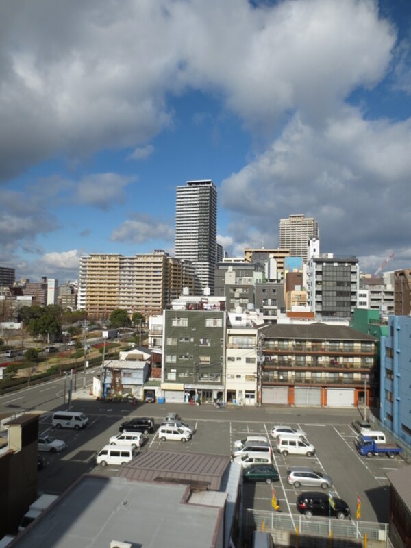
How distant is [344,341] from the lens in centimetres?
3922

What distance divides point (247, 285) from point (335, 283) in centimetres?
1703

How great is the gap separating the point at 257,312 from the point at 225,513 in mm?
54088

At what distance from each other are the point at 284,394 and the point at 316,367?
162 inches

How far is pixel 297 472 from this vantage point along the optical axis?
21.8m

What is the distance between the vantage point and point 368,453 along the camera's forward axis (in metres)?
26.5

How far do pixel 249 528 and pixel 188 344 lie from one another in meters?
24.3

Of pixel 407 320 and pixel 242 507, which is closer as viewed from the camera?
pixel 242 507

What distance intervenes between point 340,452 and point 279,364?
1276cm

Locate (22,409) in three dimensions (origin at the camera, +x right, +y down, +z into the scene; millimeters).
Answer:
(-16757, 12419, 36031)

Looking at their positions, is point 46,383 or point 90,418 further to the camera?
point 46,383

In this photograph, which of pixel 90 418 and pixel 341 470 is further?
pixel 90 418

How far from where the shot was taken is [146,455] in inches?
694

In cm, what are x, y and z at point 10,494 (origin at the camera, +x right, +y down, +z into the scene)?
(-855, 969, 1722)

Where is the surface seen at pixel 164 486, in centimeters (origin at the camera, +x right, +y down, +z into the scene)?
(-136, 706, 1307)

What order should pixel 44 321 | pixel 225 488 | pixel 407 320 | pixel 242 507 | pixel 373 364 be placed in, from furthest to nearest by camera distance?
pixel 44 321
pixel 373 364
pixel 407 320
pixel 242 507
pixel 225 488

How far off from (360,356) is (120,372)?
2434 centimetres

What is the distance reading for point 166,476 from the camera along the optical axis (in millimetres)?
14273

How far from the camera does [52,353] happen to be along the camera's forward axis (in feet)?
221

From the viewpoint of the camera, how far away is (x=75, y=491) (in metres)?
12.9

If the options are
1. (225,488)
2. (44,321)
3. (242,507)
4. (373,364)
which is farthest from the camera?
(44,321)

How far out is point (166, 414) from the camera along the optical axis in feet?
115

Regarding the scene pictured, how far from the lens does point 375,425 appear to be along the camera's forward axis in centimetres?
3319
